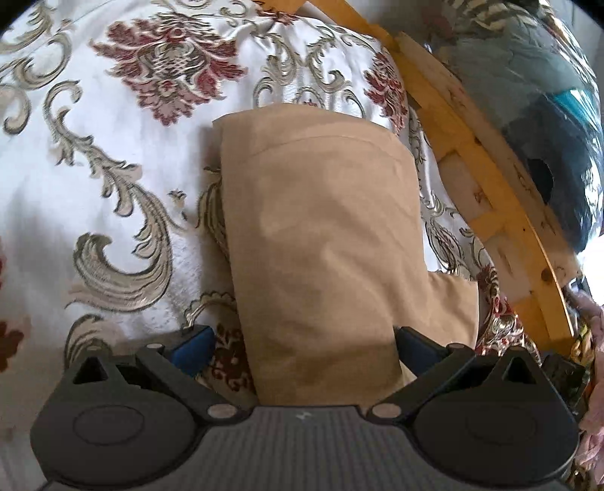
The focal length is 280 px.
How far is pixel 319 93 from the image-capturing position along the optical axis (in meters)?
0.345

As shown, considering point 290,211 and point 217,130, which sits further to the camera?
point 217,130

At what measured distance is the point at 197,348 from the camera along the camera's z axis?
114 millimetres

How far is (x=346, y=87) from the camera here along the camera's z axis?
1.199ft

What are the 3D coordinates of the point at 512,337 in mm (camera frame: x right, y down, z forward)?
(307, 113, 319)

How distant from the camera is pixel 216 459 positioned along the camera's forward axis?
0.043 m

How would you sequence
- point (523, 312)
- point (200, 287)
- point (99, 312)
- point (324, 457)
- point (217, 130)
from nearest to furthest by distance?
point (324, 457) → point (99, 312) → point (200, 287) → point (217, 130) → point (523, 312)

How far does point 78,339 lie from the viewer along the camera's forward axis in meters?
0.083

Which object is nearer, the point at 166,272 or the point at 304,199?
the point at 166,272

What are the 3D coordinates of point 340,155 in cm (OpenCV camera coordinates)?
(2.3, -6.8, 17.1)

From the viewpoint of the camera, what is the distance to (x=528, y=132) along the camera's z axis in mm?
348

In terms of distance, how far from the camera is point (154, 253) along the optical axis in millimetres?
131

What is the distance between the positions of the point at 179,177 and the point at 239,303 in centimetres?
9.5

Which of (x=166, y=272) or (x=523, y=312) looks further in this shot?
(x=523, y=312)

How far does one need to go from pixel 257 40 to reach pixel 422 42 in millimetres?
552

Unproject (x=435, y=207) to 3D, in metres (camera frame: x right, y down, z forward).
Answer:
(0.229, -0.094, 0.448)

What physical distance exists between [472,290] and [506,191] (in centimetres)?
27.9

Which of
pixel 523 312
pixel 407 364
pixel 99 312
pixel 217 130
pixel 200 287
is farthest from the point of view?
pixel 523 312

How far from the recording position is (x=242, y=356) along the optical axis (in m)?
0.145

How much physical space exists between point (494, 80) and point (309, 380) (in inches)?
23.23

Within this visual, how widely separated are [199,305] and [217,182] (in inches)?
3.79

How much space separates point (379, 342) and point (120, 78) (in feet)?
0.854

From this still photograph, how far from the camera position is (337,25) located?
437mm
